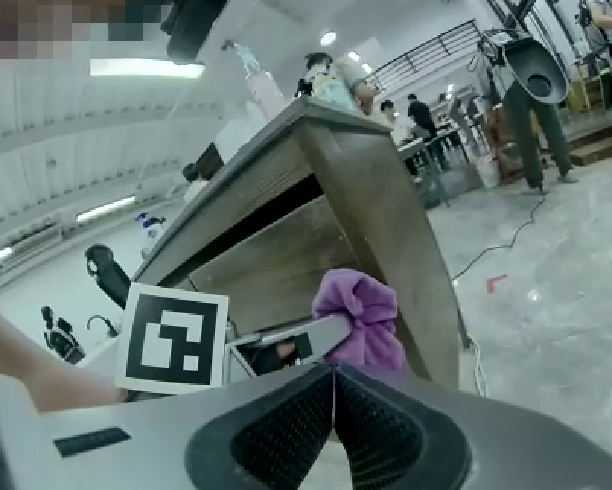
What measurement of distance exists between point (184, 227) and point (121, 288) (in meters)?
1.34

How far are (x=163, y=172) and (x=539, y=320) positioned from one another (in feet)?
17.53

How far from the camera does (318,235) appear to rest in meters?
0.25

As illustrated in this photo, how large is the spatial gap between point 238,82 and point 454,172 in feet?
10.87

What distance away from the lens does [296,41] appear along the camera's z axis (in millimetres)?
2516

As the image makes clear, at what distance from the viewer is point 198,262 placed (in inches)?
16.33

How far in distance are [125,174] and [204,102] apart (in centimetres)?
197.5

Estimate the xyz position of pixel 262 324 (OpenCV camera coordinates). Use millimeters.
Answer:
(-76, 137, 385)

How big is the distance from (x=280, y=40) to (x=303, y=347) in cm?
355.1

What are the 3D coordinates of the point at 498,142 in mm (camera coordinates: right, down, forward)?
(1872, -1047, 1713)

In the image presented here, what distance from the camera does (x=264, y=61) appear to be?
271.1 centimetres

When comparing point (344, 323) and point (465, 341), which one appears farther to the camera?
point (465, 341)

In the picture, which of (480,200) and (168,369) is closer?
(168,369)

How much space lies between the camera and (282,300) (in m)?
0.33

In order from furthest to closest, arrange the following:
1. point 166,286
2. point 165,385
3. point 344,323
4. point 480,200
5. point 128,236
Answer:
point 128,236 > point 480,200 > point 166,286 > point 344,323 > point 165,385

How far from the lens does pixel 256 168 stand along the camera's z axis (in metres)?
0.25

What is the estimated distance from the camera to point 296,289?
30.6 centimetres

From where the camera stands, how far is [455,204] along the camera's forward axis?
2.07 meters

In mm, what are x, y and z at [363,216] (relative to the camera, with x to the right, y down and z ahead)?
(58, -29, 230)

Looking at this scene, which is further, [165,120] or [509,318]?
[165,120]

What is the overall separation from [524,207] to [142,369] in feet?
6.55

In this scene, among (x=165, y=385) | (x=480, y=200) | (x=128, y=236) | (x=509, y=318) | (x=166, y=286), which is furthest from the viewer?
(x=128, y=236)

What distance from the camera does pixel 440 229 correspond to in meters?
1.73
